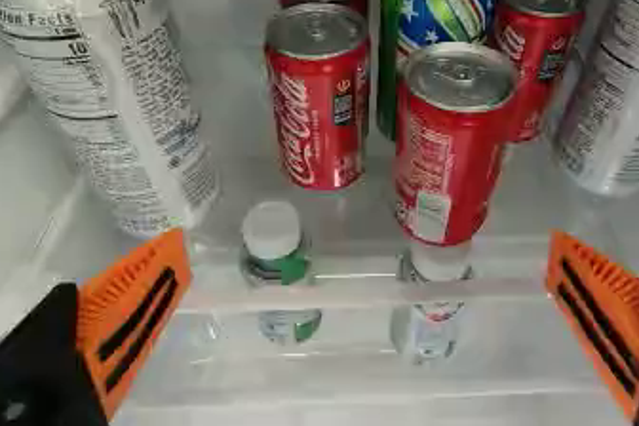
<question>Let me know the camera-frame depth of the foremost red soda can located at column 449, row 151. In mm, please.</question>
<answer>210 millimeters</answer>
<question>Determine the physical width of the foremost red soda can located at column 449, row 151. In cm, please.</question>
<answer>5.3 centimeters</answer>
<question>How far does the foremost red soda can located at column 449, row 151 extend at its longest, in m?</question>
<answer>0.113 meters</answer>
